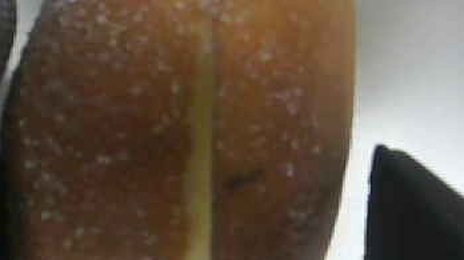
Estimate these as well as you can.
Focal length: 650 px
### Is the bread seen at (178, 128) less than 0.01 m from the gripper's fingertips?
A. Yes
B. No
B.

